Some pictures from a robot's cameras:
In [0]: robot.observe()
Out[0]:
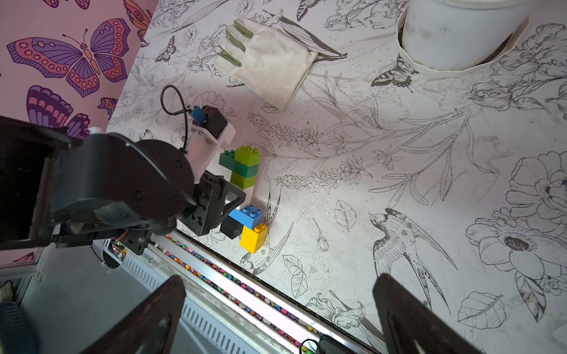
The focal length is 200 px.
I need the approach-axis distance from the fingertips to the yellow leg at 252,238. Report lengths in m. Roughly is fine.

0.20 m

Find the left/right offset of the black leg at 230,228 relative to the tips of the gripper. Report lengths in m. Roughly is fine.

left by 0.09 m

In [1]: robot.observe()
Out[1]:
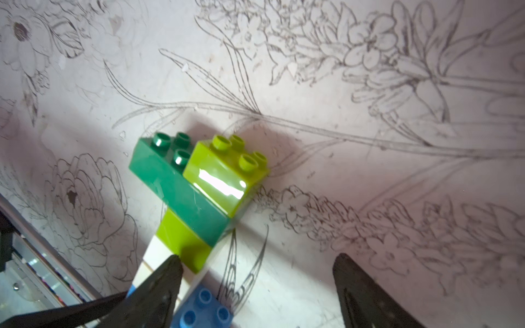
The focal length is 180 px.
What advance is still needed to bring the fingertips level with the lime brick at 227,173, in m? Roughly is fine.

0.01 m

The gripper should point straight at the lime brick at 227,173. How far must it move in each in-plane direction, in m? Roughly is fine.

left by 0.01 m and up by 0.05 m

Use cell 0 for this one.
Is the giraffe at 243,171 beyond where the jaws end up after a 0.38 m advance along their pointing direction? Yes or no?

no

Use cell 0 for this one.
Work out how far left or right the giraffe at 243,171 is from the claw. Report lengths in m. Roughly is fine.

left by 0.06 m

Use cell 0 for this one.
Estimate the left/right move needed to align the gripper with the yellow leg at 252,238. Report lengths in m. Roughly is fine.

left by 0.05 m

